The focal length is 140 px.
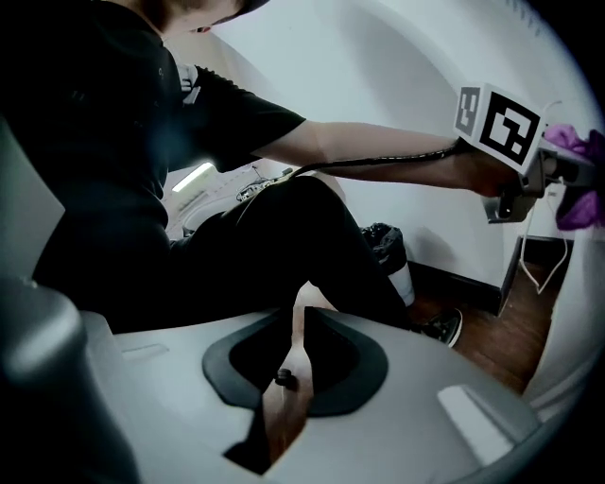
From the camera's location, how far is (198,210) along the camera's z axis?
77.3 centimetres

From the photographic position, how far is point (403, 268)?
15.84 inches

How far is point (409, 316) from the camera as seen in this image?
39.9 centimetres
